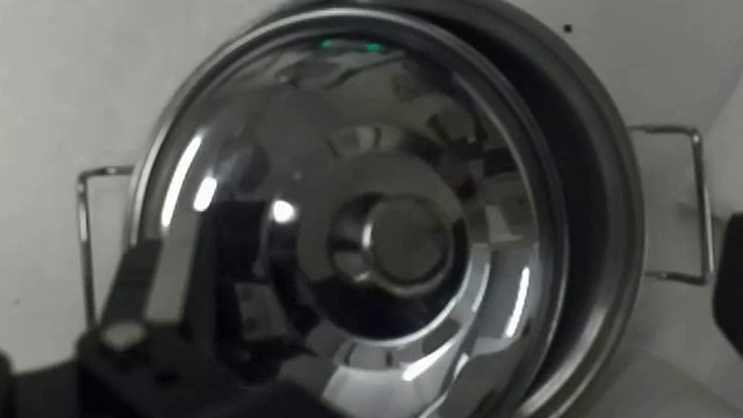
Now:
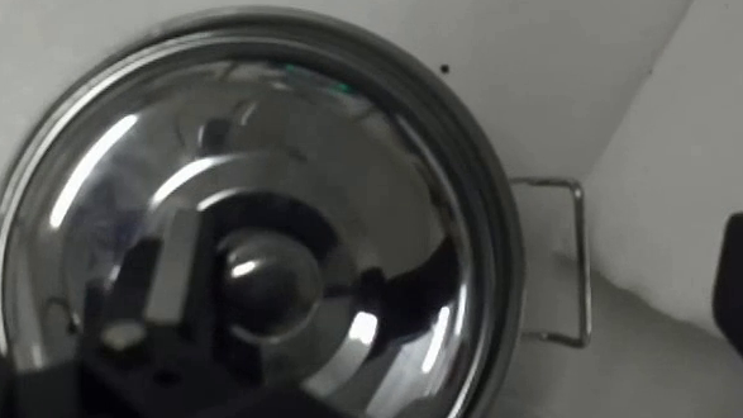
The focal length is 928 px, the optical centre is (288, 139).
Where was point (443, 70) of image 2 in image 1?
[566, 29]
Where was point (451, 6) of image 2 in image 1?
out of view
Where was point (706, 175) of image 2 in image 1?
out of view
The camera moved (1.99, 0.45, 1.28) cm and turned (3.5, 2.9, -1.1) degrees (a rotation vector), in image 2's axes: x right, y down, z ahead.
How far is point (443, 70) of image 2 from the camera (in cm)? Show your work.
In image 1: (566, 29)
Lens distortion: small
Corrected for the turn = (566, 29) rotated by (-3.5, -2.9, 1.1) degrees = (516, 92)
Parallax in x = 516 − 443 = 73 px
Pixels from centre = 516 − 288 = 228 px
Depth = (focal length × move right − pixels from centre × move ahead) ÷ parallax = (928 × 1.99 − 228 × 1.28) ÷ 73 = (1846.72 − 291.84) ÷ 73 = 1554.88 ÷ 73 = 21.3 cm
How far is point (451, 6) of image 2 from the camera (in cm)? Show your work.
In image 1: out of view, so can't triangulate
Depth ≈ 21.6 cm
